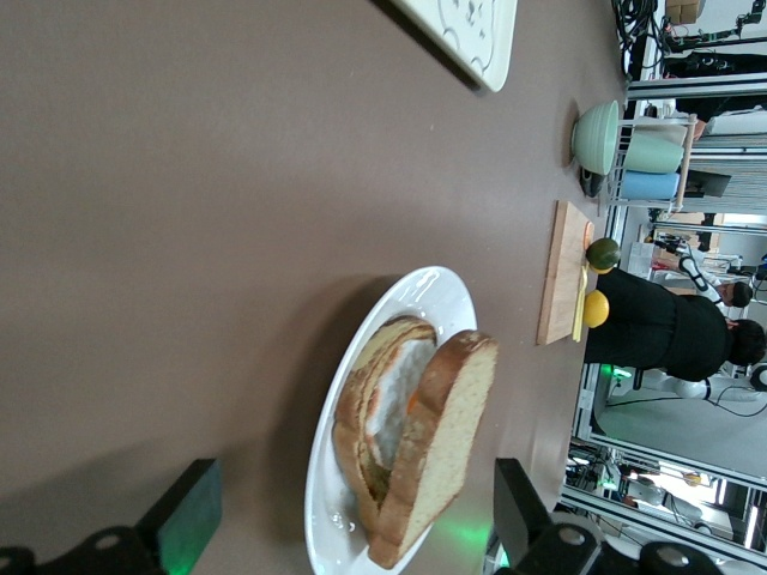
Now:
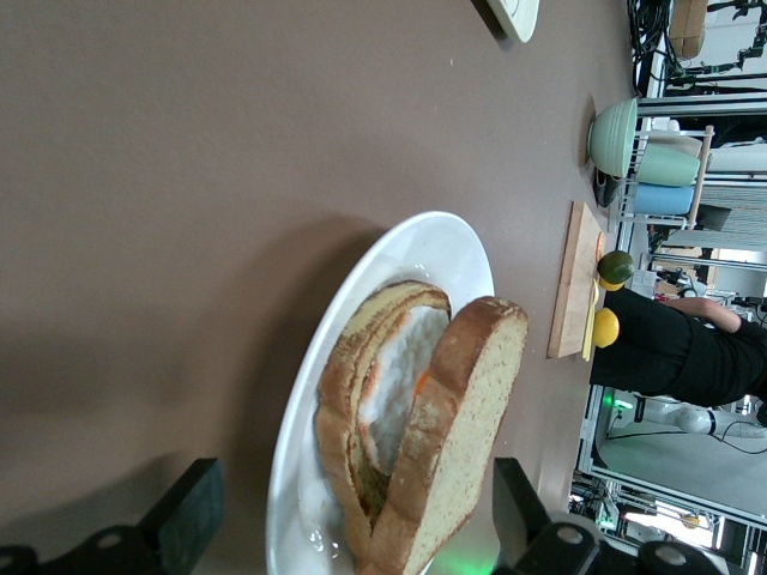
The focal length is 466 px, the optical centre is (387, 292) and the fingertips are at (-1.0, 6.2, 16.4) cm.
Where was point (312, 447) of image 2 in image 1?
[332, 452]
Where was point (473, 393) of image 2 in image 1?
[450, 410]
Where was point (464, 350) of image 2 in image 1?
[441, 382]
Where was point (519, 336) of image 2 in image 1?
[490, 357]
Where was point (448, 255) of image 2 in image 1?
[434, 294]
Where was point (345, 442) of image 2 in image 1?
[356, 449]
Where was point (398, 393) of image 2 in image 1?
[395, 410]
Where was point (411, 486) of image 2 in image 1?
[406, 481]
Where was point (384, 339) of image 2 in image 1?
[382, 370]
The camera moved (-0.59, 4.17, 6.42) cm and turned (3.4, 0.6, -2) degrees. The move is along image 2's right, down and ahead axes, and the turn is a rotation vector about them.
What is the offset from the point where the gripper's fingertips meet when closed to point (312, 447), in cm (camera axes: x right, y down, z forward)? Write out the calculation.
Match in image 1: (332, 452)
Lens distortion: small
With the camera's turn undone = (332, 452) rotated by (-3.4, -0.6, 2) degrees = (320, 482)
Parallax in y = 482 − 447 = 35 px
Pixels from centre = 482 − 292 = 190 px
Depth = (focal length × move down − pixels from centre × move ahead) ÷ parallax = (466 × 4.17 − 190 × 6.42) ÷ 35 = (1943.22 − 1219.8) ÷ 35 = 723.42 ÷ 35 = 20.7 cm
Right of the camera = (x − centre x) × depth ÷ focal length = (312 − 387) × 20.7 ÷ 466 = -3.3 cm
Down from the camera = (y − centre y) × depth ÷ focal length = (447 − 292) × 20.7 ÷ 466 = 6.9 cm
Offset = (right, down, depth) − fingertips = (-3.3, 6.9, 20.7) − (-1.0, 6.2, 16.4) = (-2.3, 0.7, 4.3) cm
Between the fingers? no
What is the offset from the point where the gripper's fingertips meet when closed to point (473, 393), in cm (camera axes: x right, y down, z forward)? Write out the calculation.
Match in image 1: (450, 410)
Lens distortion: small
With the camera's turn undone = (450, 410) rotated by (-3.4, -0.6, 2) degrees = (441, 442)
Parallax in y = 442 − 393 = 49 px
Pixels from centre = 442 − 292 = 150 px
Depth = (focal length × move down − pixels from centre × move ahead) ÷ parallax = (466 × 4.17 − 150 × 6.42) ÷ 49 = (1943.22 − 963) ÷ 49 = 980.22 ÷ 49 = 20.0 cm
Right of the camera = (x − centre x) × depth ÷ focal length = (473 − 387) × 20.0 ÷ 466 = 3.7 cm
Down from the camera = (y − centre y) × depth ÷ focal length = (393 − 292) × 20.0 ÷ 466 = 4.3 cm
Offset = (right, down, depth) − fingertips = (3.7, 4.3, 20.0) − (-1.0, 6.2, 16.4) = (4.7, -1.9, 3.6) cm
Between the fingers? no
